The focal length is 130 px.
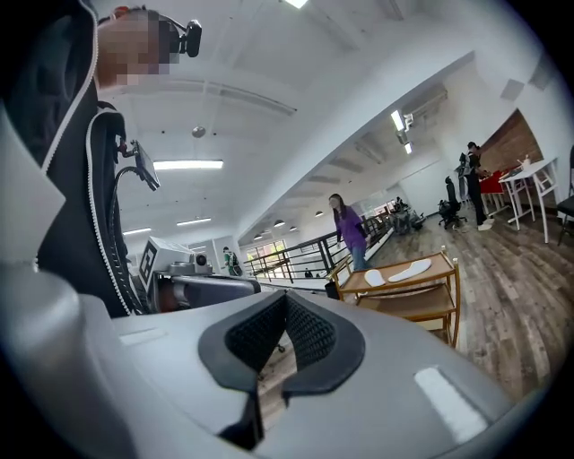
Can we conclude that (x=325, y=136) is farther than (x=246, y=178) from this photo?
No

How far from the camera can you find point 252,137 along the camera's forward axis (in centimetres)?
278.6

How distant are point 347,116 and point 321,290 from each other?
292.2cm

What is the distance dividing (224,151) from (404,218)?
5717 mm

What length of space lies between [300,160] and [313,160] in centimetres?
35.8

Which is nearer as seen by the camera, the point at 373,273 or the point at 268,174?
the point at 373,273

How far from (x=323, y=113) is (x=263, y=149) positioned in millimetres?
1900

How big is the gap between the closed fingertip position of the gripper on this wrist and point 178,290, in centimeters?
12.9

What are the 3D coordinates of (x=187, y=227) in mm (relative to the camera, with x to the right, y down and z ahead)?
(-4098, 141, 4854)

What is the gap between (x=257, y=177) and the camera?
150.80 inches

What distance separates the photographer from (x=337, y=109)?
1627mm

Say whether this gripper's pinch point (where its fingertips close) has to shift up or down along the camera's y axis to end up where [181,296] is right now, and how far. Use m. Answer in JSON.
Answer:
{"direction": "down", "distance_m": 0.035}

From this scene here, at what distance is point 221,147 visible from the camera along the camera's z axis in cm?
274.3

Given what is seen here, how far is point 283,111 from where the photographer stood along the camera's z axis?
2.25 m

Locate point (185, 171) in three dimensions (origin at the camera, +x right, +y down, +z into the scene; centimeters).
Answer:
(-270.4, -138.3, 295.9)

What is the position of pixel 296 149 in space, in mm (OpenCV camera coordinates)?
(177, -1473, 2474)

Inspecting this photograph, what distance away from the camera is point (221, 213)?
5.68 metres

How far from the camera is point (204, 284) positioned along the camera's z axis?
12.8 cm

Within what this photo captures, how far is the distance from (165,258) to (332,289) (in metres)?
2.18

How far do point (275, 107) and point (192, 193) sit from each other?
12.085ft

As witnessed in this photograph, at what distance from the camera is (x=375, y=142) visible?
3.94 m

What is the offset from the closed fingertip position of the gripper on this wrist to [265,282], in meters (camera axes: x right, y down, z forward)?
(-0.716, 1.934, 4.207)

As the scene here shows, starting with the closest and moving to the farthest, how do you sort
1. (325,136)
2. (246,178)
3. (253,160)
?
(325,136) < (253,160) < (246,178)

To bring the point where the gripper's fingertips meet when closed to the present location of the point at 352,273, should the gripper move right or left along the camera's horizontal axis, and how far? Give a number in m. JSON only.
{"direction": "right", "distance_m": 0.505}

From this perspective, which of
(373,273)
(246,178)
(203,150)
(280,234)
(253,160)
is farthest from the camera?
(280,234)

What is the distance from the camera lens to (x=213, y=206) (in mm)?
5325
